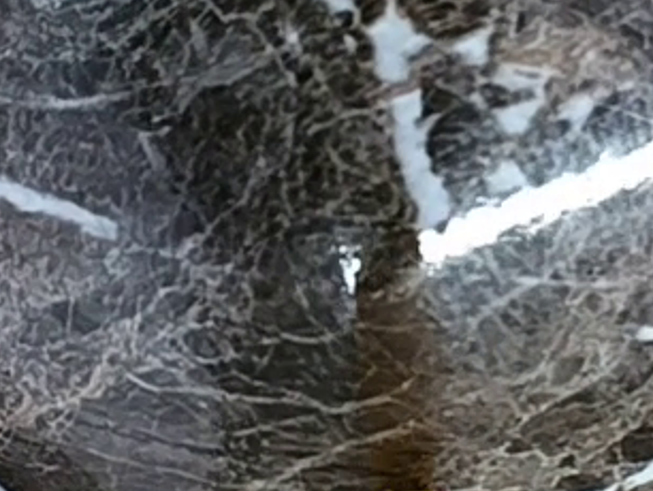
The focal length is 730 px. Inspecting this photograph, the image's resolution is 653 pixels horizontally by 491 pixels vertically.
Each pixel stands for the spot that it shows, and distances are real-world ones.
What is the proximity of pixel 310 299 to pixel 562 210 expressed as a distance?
1.83 inches

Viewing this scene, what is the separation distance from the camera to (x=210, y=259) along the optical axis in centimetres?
12.7

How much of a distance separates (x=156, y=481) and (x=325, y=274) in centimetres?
7.2

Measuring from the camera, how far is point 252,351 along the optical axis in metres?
0.138

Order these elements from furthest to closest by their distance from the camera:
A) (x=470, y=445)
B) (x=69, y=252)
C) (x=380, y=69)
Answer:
(x=470, y=445) > (x=69, y=252) > (x=380, y=69)

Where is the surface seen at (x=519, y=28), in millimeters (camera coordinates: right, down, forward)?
(28, -32, 102)

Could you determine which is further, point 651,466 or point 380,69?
point 651,466

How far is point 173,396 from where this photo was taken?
0.146 m

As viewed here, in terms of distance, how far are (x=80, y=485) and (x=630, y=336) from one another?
0.422 ft

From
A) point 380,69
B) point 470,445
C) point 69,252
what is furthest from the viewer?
point 470,445

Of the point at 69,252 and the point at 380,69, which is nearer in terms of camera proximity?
the point at 380,69

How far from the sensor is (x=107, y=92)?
0.110 meters

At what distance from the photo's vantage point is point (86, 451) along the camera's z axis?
157mm

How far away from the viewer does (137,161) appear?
0.117 metres

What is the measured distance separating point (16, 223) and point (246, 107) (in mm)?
49

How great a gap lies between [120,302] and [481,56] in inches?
3.06

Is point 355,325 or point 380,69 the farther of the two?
point 355,325

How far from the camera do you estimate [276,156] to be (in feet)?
0.378

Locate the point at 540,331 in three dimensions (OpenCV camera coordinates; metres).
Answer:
(0.040, 0.017, 0.133)

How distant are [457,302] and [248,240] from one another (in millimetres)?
39

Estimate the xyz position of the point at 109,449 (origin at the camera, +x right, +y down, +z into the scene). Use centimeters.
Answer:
(-4.9, 4.6, 15.6)

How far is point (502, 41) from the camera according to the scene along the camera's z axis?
0.103m

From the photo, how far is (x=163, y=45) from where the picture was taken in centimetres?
10.6
